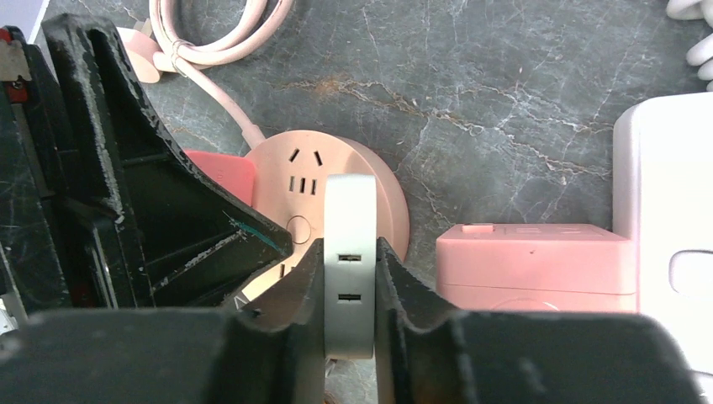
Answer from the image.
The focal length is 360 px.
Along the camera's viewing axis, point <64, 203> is 0.10 metres out.
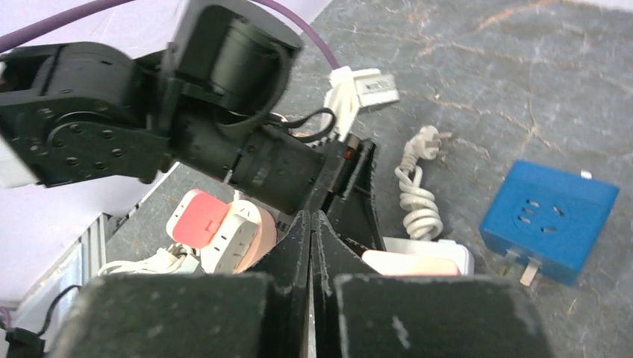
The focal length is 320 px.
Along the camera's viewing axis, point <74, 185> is 0.61 metres out.
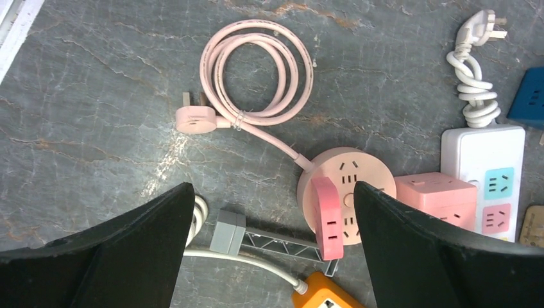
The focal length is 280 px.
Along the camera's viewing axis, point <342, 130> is 0.30 metres out.
